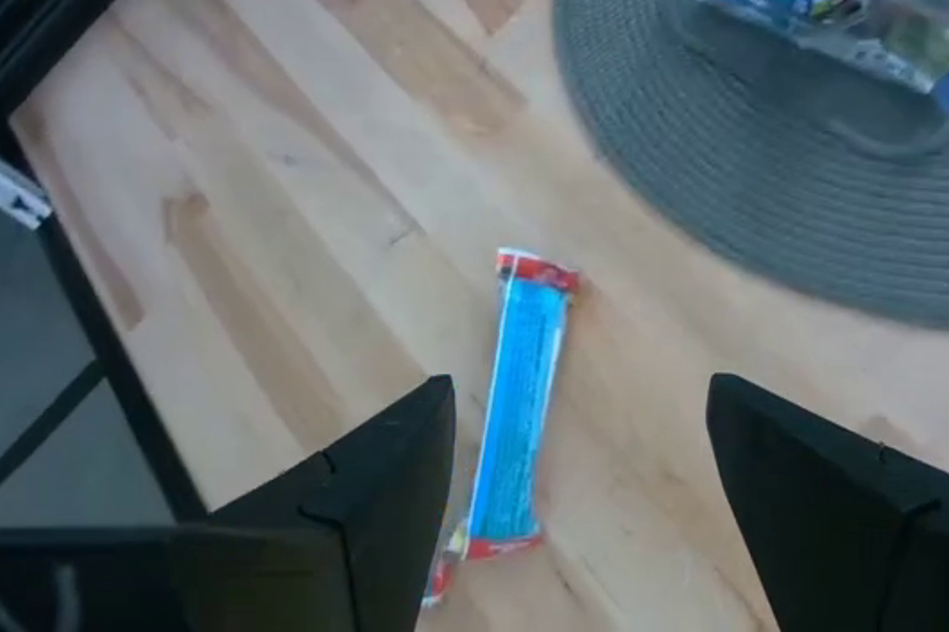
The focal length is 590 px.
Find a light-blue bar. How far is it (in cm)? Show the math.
Position in the image: (520, 407)
Endpoints: (483, 557), (547, 261)
Size in pixels = √((547 - 483)² + (557 - 261)²) = 303 px
Actual size ≈ 13.0 cm
Depth = focal length × actual size / size in pixels = 590 × 13.0 / 303 = 25.3 cm
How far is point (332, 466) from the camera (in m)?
0.07
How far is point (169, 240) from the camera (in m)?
0.36
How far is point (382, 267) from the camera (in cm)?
30.9
